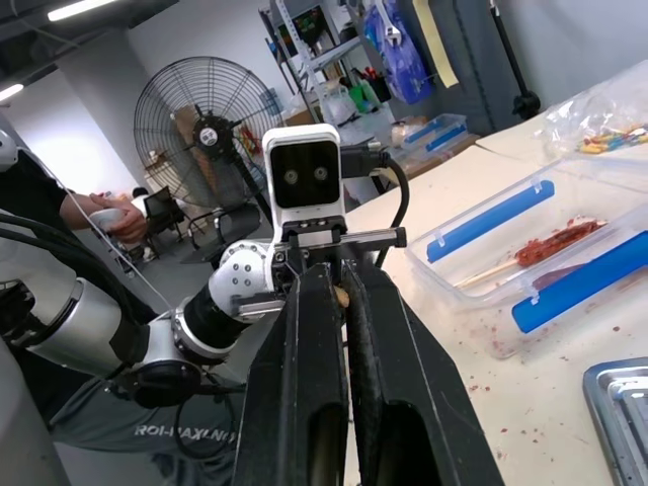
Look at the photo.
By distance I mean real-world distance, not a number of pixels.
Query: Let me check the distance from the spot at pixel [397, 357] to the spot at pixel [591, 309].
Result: 0.322 m
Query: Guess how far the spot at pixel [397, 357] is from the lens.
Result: 0.063 m
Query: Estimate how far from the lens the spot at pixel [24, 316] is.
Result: 0.267 m
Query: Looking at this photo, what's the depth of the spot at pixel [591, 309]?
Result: 0.310 m
